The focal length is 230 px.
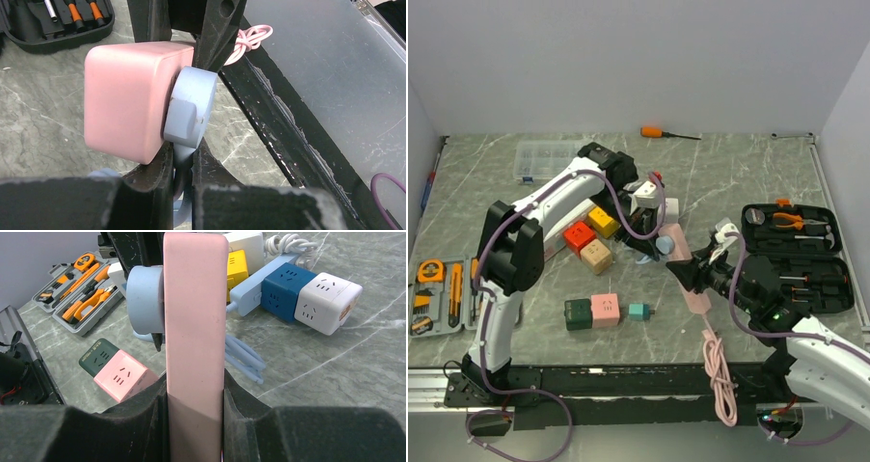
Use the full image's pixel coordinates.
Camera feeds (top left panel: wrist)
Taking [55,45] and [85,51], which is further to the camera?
[85,51]

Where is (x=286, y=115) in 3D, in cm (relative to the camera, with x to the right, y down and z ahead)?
(14.5, 0.1, 40.2)

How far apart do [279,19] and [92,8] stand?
0.379 meters

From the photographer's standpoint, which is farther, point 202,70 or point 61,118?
point 61,118

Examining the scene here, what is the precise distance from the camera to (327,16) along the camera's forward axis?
56.5 cm

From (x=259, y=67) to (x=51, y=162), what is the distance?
359 mm

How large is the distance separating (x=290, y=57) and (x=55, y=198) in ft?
1.614

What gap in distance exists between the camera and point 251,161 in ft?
1.155

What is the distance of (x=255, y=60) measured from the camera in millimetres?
431

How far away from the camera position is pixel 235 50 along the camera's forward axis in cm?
38.9

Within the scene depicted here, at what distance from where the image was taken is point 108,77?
76mm

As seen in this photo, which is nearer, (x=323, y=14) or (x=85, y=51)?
(x=85, y=51)

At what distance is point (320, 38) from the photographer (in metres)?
0.521

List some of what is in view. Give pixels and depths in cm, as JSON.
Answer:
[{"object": "light blue round plug", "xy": [191, 104], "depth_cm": 8.9}]

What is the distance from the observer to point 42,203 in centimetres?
3.2

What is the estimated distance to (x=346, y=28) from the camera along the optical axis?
1.874 feet

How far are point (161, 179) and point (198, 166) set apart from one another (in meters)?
0.019

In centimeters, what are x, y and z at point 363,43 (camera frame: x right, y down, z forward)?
(39.9, -17.7, 56.8)
